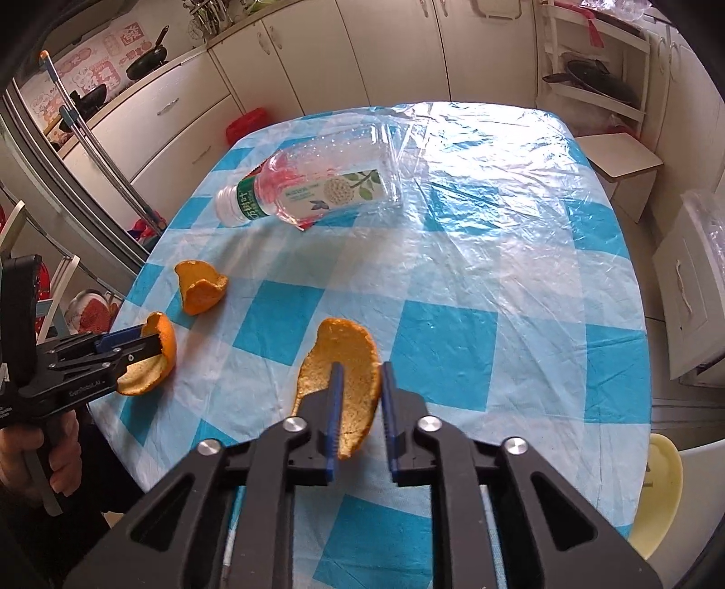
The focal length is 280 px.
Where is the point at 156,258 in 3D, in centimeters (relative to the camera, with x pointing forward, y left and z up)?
(27.9, 26.1, 5.8)

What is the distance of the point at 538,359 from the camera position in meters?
0.123

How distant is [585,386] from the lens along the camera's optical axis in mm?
106

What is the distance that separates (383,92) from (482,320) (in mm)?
1244

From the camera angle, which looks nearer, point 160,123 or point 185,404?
point 185,404

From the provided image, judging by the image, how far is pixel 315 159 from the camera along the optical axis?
0.581ft

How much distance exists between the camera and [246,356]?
17.4 cm

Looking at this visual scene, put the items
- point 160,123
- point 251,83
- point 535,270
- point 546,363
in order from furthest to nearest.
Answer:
1. point 251,83
2. point 160,123
3. point 535,270
4. point 546,363

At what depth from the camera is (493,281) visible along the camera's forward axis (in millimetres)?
154

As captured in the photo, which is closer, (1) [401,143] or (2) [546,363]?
(2) [546,363]

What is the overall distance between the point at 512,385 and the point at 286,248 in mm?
187

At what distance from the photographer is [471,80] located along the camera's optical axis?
771 millimetres

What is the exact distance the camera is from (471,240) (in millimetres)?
173

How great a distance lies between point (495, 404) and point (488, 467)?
0.063m

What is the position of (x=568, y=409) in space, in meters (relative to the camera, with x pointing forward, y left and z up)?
(0.104, -0.103, -0.053)

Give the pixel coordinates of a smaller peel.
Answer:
(349, 362)

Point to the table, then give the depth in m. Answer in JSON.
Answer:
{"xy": [498, 271], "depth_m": 0.156}

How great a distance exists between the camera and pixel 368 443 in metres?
0.127

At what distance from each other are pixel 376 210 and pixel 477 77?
3.491 ft
